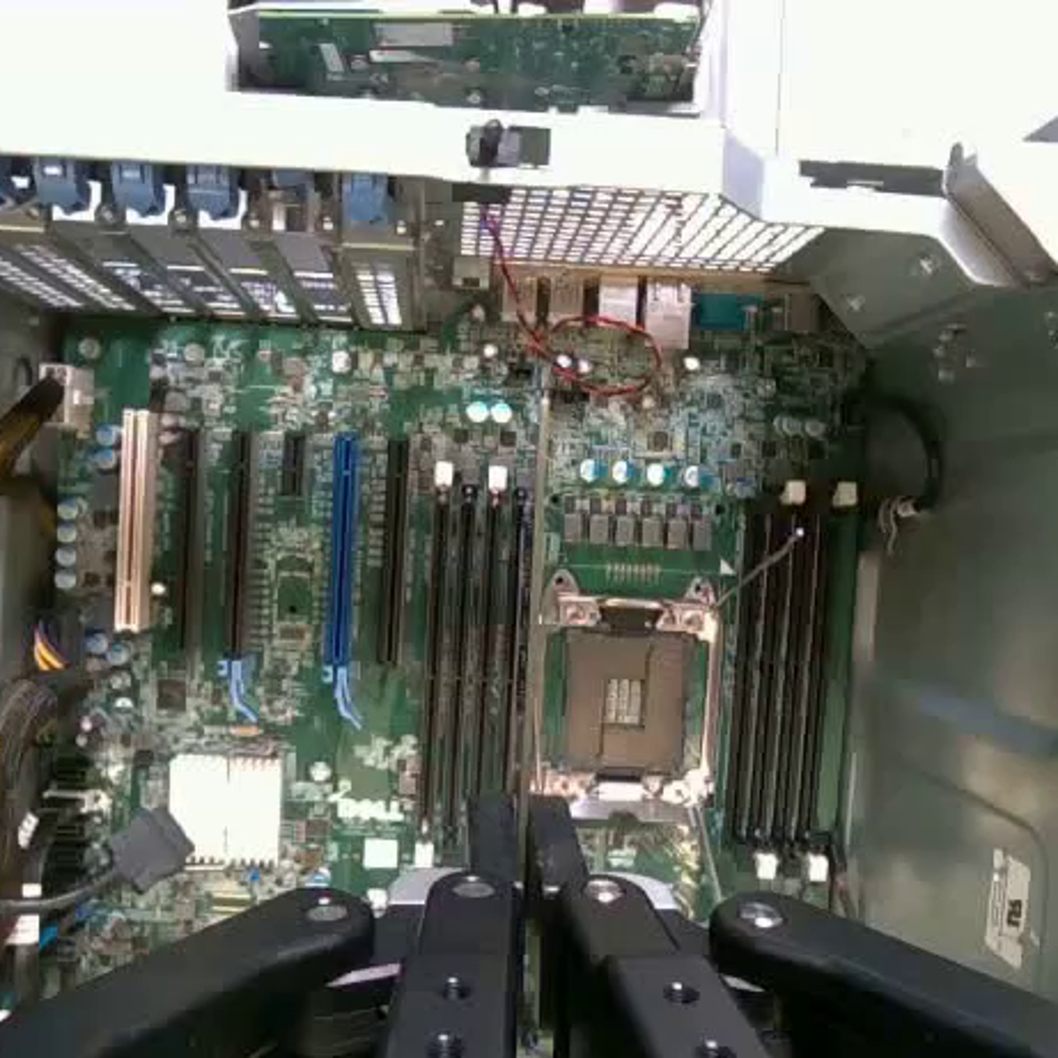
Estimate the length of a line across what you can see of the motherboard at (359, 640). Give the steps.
Actual span ≈ 30.3 cm
Edge pixels: (45, 653), (833, 621)
Span in pixels = sqrt((833 - 45)^2 + (653 - 621)^2) = 789 px
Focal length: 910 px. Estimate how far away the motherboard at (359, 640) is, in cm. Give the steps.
Depth = focal length * actual span / span in pixels = 910 * 30.3 / 789 = 34.9 cm
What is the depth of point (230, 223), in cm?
24.7
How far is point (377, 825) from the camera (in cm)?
36.5
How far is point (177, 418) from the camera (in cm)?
35.1
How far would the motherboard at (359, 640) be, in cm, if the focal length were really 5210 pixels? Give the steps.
Depth = focal length * actual span / span in pixels = 5210 * 30.3 / 789 = 200.1 cm
